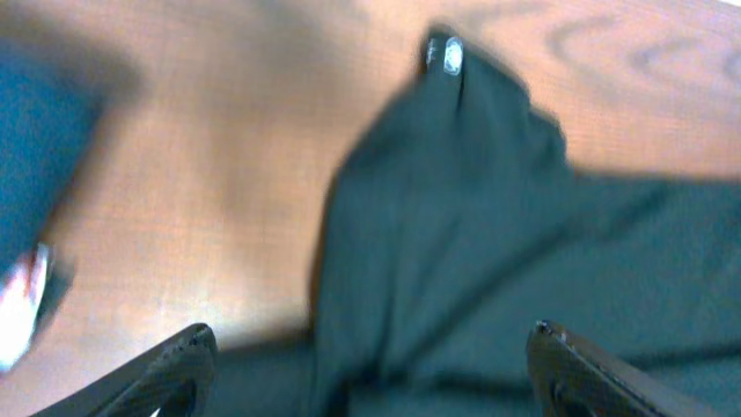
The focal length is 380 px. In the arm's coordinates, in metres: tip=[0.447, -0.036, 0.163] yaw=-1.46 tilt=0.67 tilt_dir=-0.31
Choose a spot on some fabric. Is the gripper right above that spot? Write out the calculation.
Fabric: at (484, 241)
Going straight down, the gripper lands at: (295, 293)
Offset right in the picture ≈ 0.148 m
Offset up in the picture ≈ 0.040 m
Picture right, in the arm's axes = (cos(yaw), sin(yaw)) = (cos(-1.46), sin(-1.46)) = (0.111, -0.994)
Picture up, in the arm's axes = (-sin(yaw), cos(yaw)) = (0.994, 0.111)
Move = offset right * picture right + offset up * picture up = 0.148 * (0.111, -0.994) + 0.040 * (0.994, 0.111) = (0.056, -0.143) m
Goal = tip + move = (0.447, -0.036) + (0.056, -0.143) = (0.503, -0.179) m
Length of the move = sqrt(0.056^2 + (-0.143)^2) = 0.154 m
Lined up (within 0.02 m)? 0.154 >= 0.02, so no
